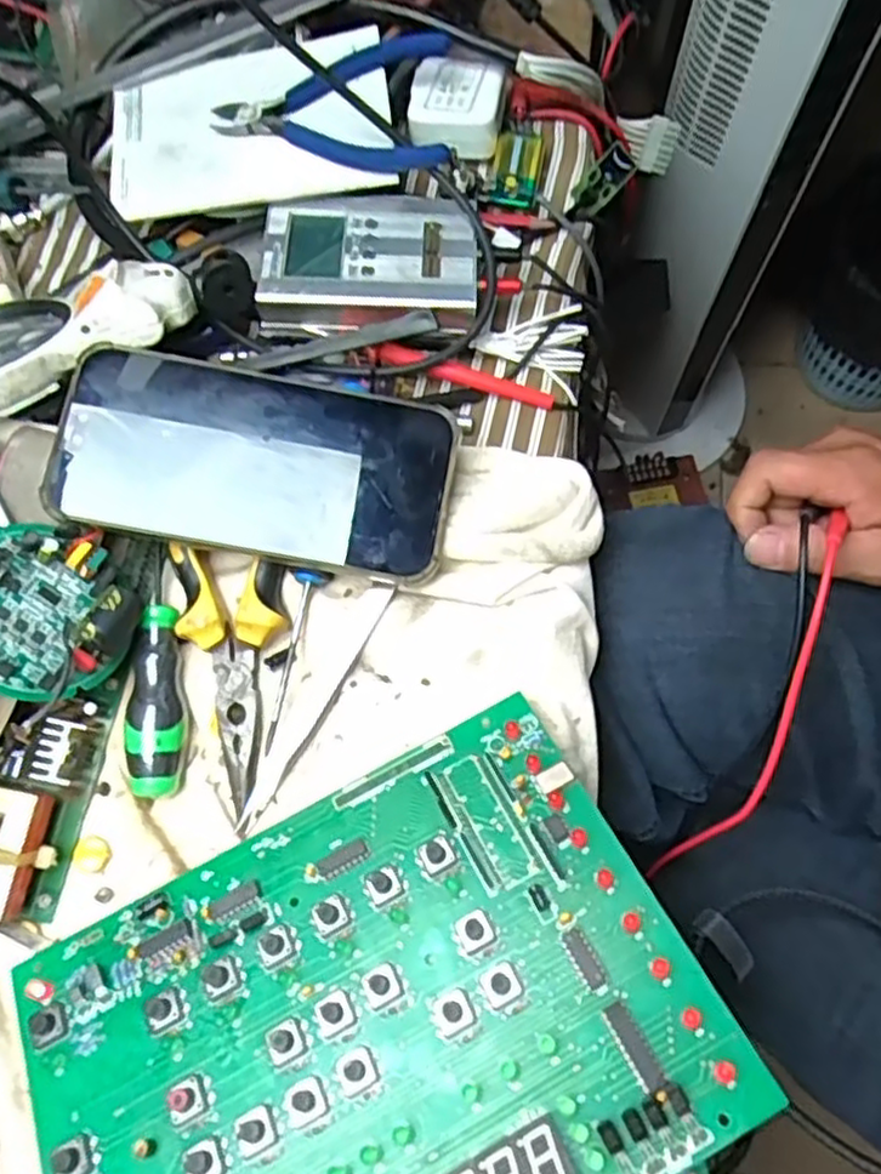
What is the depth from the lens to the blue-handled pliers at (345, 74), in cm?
40.6
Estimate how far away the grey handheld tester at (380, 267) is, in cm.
39.9
